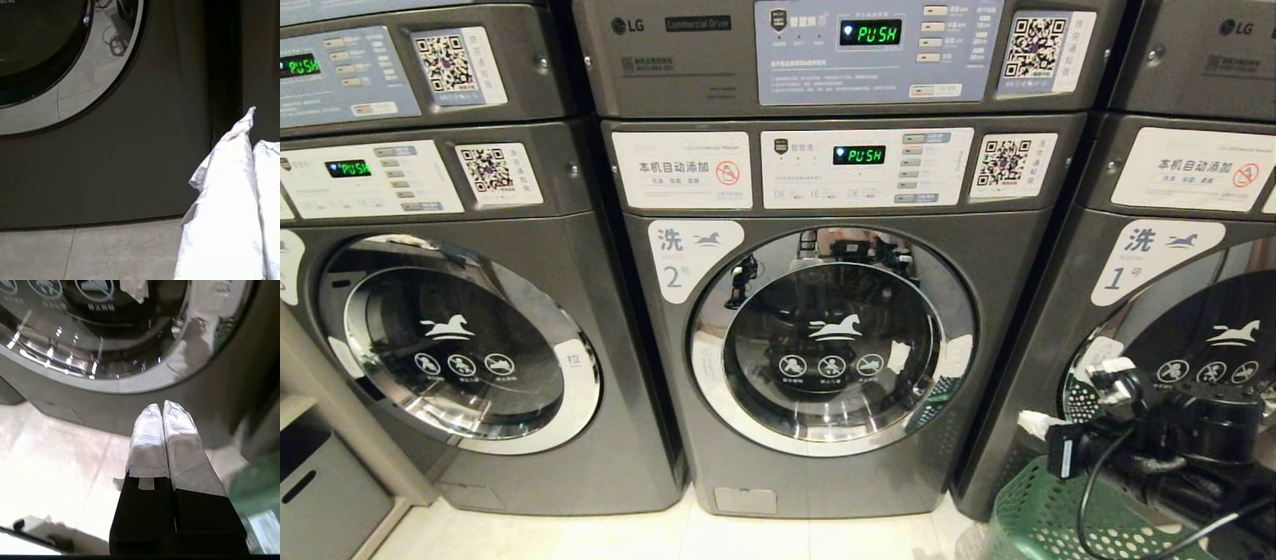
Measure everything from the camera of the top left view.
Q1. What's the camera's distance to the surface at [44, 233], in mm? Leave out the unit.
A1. 1052

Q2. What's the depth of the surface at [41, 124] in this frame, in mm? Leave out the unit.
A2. 798

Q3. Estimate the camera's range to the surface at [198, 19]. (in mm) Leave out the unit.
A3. 693

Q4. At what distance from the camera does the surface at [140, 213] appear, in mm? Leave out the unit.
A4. 996

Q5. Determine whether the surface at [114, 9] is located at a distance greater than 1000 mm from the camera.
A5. no

